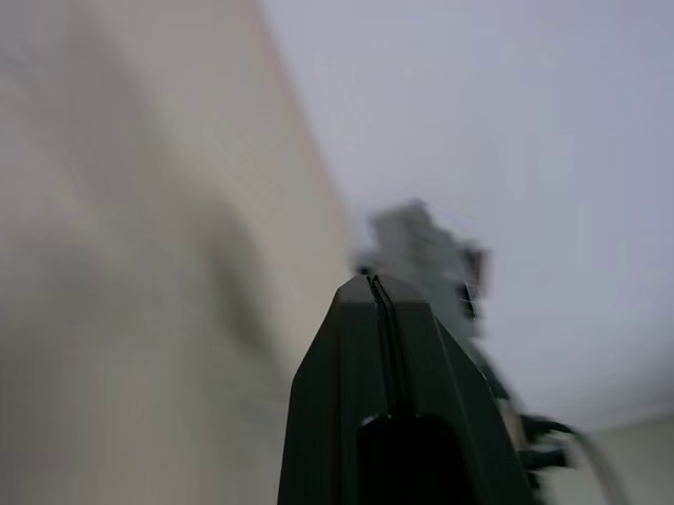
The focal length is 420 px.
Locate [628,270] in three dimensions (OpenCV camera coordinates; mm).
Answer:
(608, 32, 842)

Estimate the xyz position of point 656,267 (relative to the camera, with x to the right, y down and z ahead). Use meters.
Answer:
(0.667, 0.026, 0.839)

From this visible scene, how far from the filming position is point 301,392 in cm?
6.2

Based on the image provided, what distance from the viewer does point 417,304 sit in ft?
0.242

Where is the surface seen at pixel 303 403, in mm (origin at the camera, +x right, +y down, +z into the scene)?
(-5, 22, 61)

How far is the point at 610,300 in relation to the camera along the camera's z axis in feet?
2.863

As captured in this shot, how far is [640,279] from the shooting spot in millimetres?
851

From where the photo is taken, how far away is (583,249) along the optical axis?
822mm

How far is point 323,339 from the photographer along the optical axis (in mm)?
71

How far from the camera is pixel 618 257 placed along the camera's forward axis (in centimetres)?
82.9

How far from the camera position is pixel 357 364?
0.064m

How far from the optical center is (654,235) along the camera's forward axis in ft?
2.667
